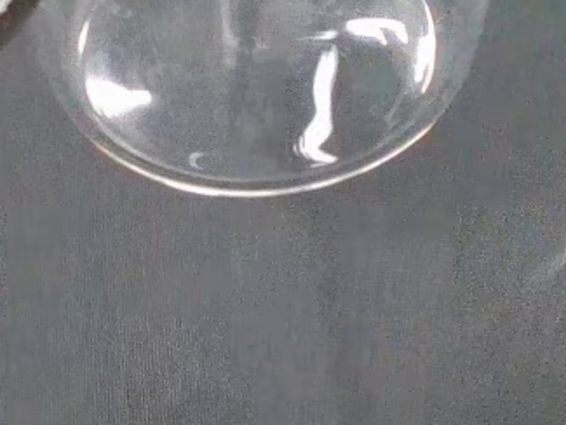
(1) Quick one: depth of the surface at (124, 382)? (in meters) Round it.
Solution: Measured from the camera, the surface at (124, 382) is 0.22 meters away.
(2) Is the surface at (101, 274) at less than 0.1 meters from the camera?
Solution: No
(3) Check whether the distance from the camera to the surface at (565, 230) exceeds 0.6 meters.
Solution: No
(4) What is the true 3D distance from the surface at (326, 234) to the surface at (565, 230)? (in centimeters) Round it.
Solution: The straight-line distance between the surface at (326, 234) and the surface at (565, 230) is 6 centimeters.
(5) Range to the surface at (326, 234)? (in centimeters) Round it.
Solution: The depth of the surface at (326, 234) is 25 centimeters.
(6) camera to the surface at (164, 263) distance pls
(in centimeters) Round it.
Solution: The camera is separated from the surface at (164, 263) by 24 centimeters.
